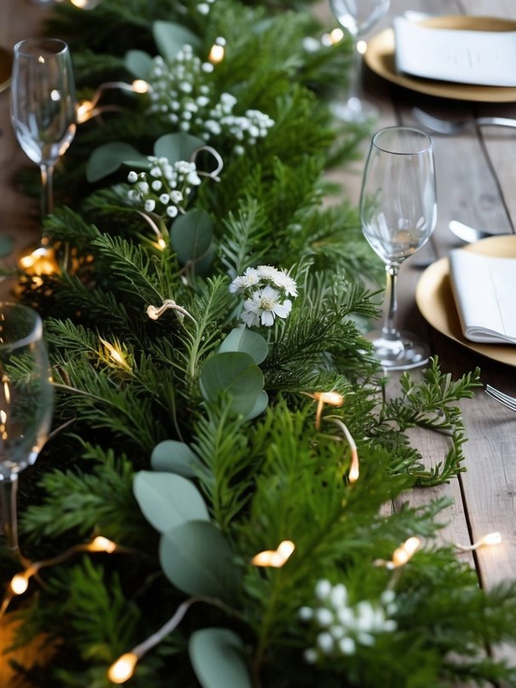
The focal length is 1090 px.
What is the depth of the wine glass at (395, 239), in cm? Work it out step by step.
Opposite edges: (398, 126), (398, 370)
Real span ≈ 23.3 cm
Span in the image = 370 − 126 = 244 px
Depth = focal length × real span ÷ span in the image = 1090 × 23.3 ÷ 244 = 104.1 cm
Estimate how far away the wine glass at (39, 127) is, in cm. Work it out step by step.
Opposite edges: (44, 38), (44, 217)
Real span ≈ 19.5 cm
Span in the image = 217 − 38 = 179 px
Depth = focal length × real span ÷ span in the image = 1090 × 19.5 ÷ 179 = 118.7 cm
